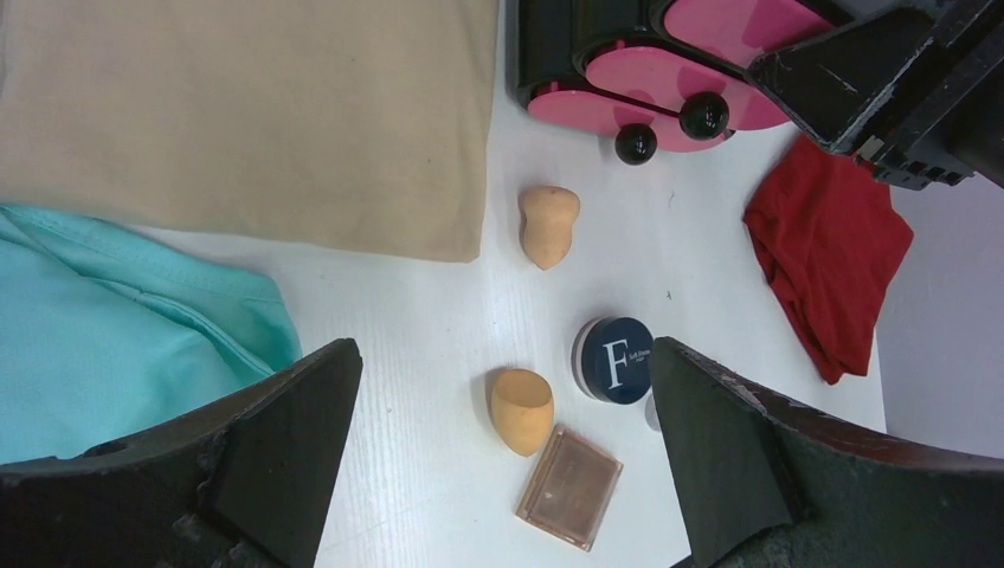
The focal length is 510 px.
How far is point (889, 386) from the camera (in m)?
0.709
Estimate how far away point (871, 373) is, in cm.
63.5
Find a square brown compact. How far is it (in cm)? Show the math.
Position in the image: (566, 497)
Endpoints: (551, 534), (591, 444)
Apparent span = sqrt((591 - 551)^2 + (534 - 444)^2) = 98 px
Real span: about 6.7 cm
Depth = focal length * real span / apparent span = 510 * 6.7 / 98 = 34.9 cm
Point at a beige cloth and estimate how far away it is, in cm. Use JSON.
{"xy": [270, 118], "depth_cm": 25.5}
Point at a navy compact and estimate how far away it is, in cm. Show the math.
Position in the image: (611, 349)
Endpoints: (609, 401), (614, 317)
Apparent span = sqrt((614 - 609)^2 + (401 - 317)^2) = 84 px
Real span: about 6.0 cm
Depth = focal length * real span / apparent span = 510 * 6.0 / 84 = 36.4 cm
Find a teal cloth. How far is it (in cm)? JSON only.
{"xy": [145, 330], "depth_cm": 22.4}
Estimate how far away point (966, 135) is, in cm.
20.2
